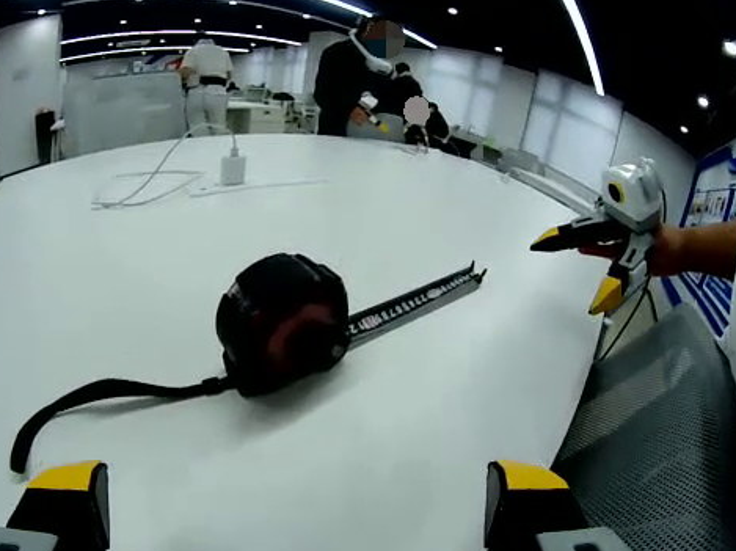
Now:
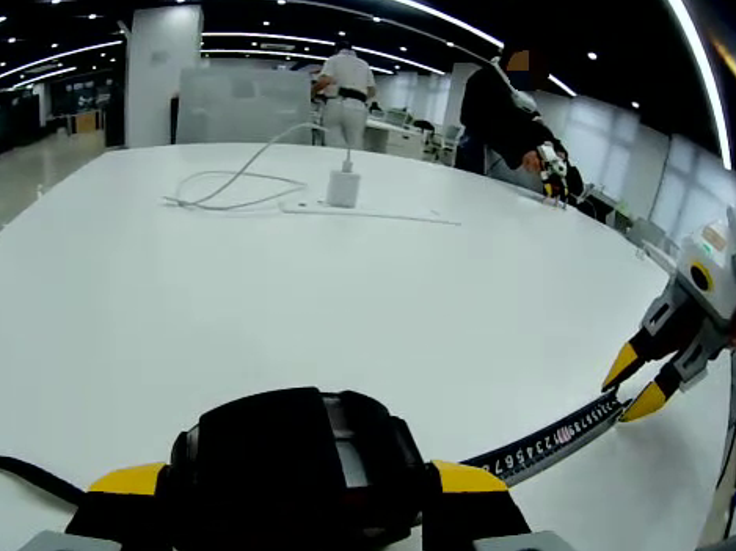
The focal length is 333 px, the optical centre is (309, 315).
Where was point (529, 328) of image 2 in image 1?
[397, 242]
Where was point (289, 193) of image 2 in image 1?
[191, 182]
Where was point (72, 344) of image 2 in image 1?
[81, 315]
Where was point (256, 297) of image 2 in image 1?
[201, 255]
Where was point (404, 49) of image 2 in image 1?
[259, 27]
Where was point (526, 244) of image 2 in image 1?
[389, 187]
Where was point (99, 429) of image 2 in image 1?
[135, 353]
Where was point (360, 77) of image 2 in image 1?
[219, 63]
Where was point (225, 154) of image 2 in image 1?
[124, 158]
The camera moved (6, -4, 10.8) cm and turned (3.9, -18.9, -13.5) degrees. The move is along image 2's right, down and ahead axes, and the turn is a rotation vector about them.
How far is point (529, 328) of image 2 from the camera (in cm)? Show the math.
Same point in image 1: (397, 242)
Lens distortion: too large to triangulate
Estimated depth: about 28.2 cm
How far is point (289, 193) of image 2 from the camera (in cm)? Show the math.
Same point in image 1: (191, 182)
Lens distortion: too large to triangulate
Estimated depth: about 50.1 cm
